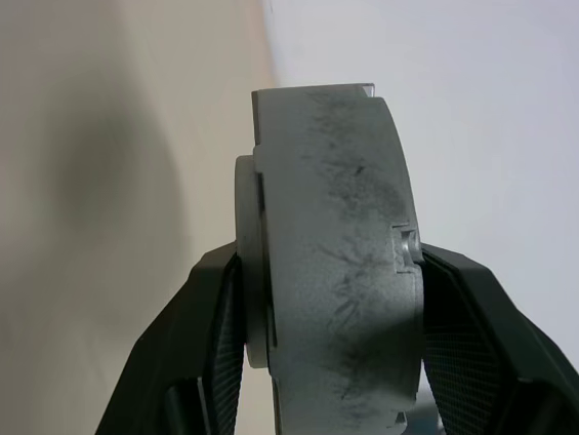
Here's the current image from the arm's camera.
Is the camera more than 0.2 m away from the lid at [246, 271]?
nope

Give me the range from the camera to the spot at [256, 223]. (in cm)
8.2 cm

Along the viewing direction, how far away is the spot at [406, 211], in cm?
7.9 cm

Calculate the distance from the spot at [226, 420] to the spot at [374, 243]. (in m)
0.042 m

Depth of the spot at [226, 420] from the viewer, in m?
0.073 m

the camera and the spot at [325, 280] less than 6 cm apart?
nope

